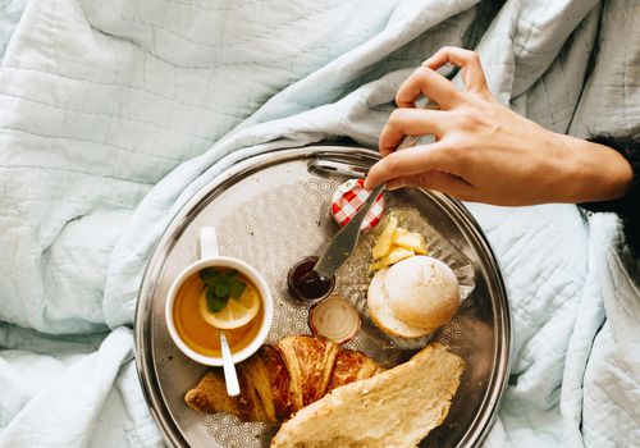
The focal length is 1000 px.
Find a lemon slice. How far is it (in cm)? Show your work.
Pixel: (232, 310)
Edge pixels: (202, 318), (259, 302)
Span in pixels = sqrt((259 - 202)^2 + (318 - 302)^2) = 59 px
Physical span: about 4.7 cm
Distance from the camera = focal length * physical span / span in pixels = 1000 * 4.7 / 59 = 79.7 cm
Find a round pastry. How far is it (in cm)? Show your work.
Pixel: (414, 297)
Edge pixels: (369, 311), (457, 282)
Span in pixels = sqrt((457 - 369)^2 + (311 - 282)^2) = 93 px
Physical span: about 7.7 cm
Distance from the camera = focal length * physical span / span in pixels = 1000 * 7.7 / 93 = 82.8 cm
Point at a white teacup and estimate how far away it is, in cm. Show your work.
Pixel: (219, 263)
Edge pixels: (205, 227), (233, 361)
Span in pixels = sqrt((233 - 205)^2 + (361 - 227)^2) = 137 px
Physical span: about 11.0 cm
Distance from the camera = focal length * physical span / span in pixels = 1000 * 11.0 / 137 = 80.3 cm
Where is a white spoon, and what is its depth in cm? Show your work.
Pixel: (229, 368)
Edge pixels: (220, 330), (234, 396)
Span in pixels = sqrt((234 - 220)^2 + (396 - 330)^2) = 67 px
Physical span: about 5.2 cm
Distance from the camera = focal length * physical span / span in pixels = 1000 * 5.2 / 67 = 77.6 cm
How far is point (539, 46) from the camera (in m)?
0.893
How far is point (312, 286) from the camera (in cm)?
84.4
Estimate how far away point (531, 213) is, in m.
0.904
